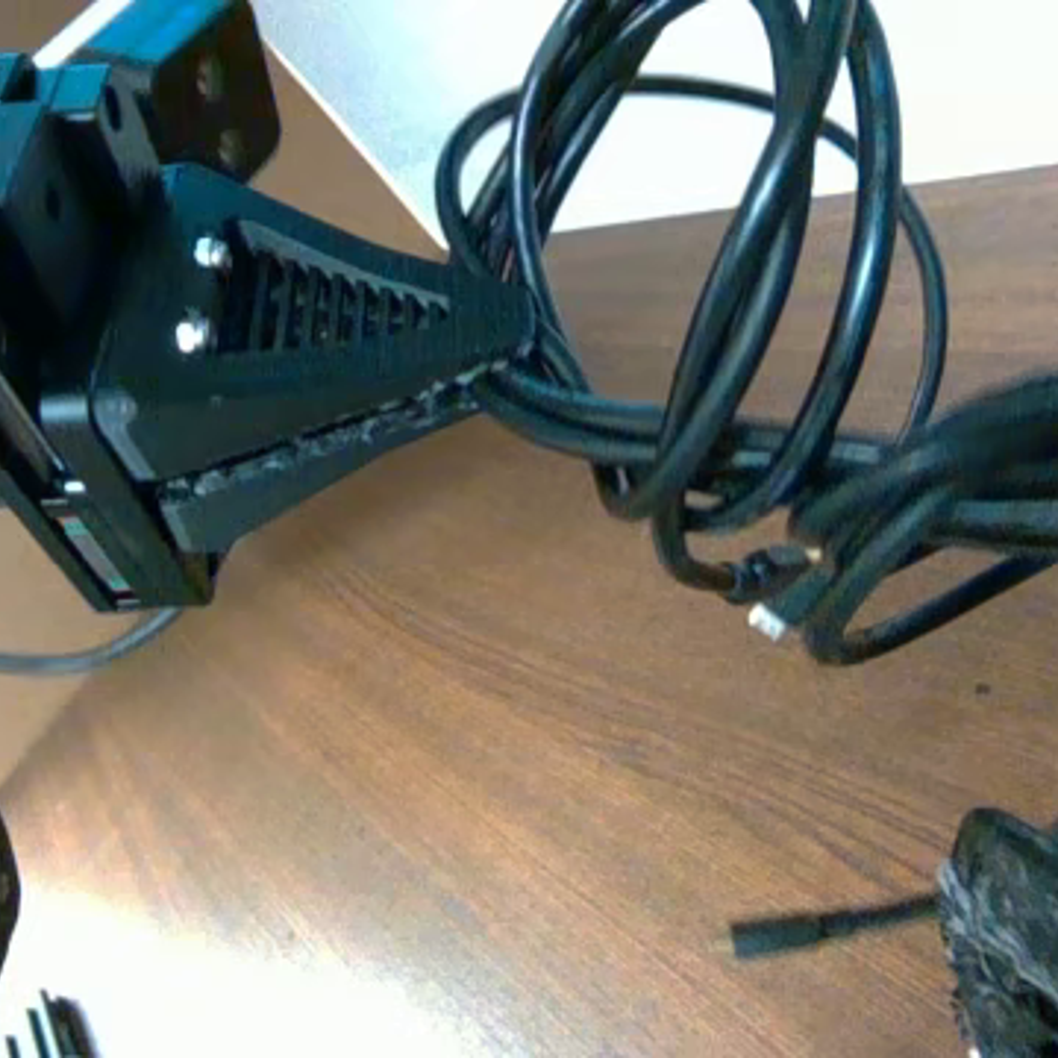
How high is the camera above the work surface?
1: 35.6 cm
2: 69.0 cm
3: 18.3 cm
1

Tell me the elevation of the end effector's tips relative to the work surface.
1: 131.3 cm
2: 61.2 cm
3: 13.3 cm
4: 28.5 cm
4

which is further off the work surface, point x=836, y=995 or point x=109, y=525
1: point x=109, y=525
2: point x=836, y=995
1

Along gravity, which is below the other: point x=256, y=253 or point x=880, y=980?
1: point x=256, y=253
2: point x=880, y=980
2

